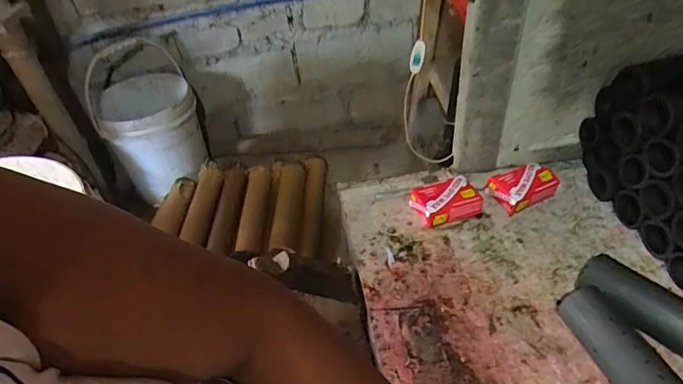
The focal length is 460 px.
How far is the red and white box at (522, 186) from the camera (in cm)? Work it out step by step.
Endpoints: (494, 199), (553, 171)
True size ≈ 10.3 cm
Size in pixels = √((553 − 494)² + (199 − 171)²) = 65 px
Depth = focal length × true size / size in pixels = 460 × 10.3 / 65 = 72.9 cm
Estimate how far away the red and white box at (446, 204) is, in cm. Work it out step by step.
Endpoints: (414, 210), (479, 192)
True size ≈ 10.3 cm
Size in pixels = √((479 − 414)² + (210 − 192)²) = 67 px
Depth = focal length × true size / size in pixels = 460 × 10.3 / 67 = 70.7 cm
